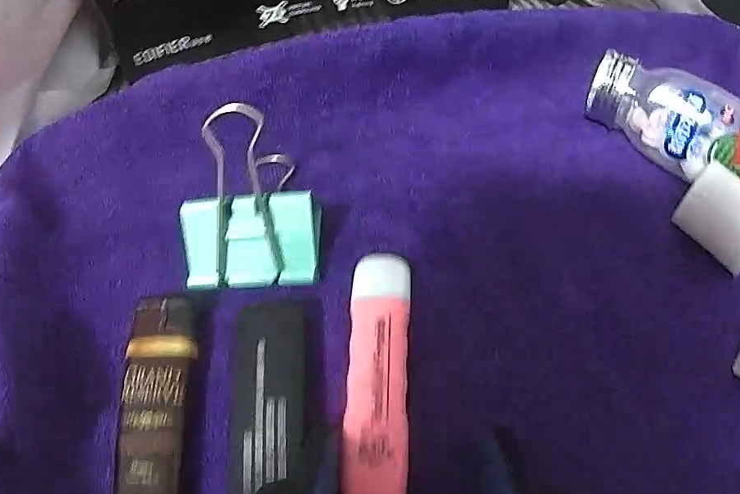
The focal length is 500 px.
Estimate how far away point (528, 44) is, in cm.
17.9
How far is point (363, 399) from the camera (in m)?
0.123
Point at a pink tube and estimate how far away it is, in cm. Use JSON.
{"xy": [381, 279], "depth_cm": 13.9}
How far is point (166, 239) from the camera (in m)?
0.155
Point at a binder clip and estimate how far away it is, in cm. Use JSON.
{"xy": [264, 238], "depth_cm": 14.3}
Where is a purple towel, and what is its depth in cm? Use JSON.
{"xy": [568, 319], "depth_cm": 14.7}
